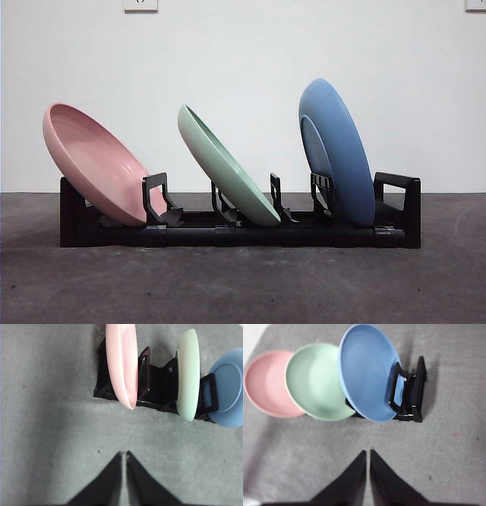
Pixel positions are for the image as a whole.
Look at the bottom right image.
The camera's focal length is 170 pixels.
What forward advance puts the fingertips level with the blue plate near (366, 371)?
Approx. 269 mm.
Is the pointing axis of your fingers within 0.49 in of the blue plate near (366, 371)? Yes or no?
No.
